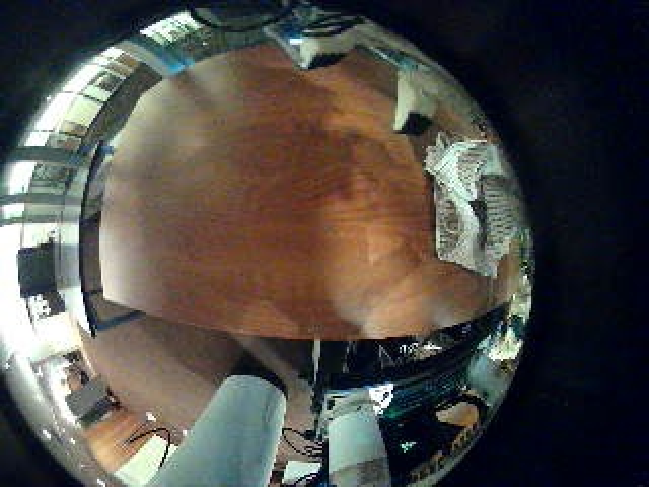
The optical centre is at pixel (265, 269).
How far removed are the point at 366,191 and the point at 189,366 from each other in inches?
63.00

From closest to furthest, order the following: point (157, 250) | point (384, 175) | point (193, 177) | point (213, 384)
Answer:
point (384, 175) < point (193, 177) < point (157, 250) < point (213, 384)

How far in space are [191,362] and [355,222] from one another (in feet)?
4.95

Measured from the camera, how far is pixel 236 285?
6.24 inches

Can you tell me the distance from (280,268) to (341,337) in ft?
0.32

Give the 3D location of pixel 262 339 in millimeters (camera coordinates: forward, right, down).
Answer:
(941, -8, 458)

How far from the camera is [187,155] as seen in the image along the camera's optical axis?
0.16 meters

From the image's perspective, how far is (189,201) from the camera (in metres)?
0.16

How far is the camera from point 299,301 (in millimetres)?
146

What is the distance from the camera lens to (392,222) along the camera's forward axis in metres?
0.12

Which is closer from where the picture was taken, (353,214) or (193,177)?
(353,214)

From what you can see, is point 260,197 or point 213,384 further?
point 213,384

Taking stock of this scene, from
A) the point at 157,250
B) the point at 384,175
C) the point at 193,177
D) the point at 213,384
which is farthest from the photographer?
the point at 213,384

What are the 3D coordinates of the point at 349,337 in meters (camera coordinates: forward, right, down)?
(0.138, 0.090, 0.072)

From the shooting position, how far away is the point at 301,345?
88.6 centimetres

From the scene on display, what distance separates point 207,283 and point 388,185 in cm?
22.1

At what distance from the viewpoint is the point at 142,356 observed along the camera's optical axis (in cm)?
133.9

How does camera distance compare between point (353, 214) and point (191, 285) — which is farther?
point (191, 285)

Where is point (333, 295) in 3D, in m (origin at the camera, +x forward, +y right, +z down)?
(0.138, 0.067, 0.024)

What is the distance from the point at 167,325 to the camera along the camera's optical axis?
1.15 metres

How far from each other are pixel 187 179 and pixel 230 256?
115 mm

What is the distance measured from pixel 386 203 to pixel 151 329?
177.9cm

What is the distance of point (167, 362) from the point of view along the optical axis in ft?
4.01
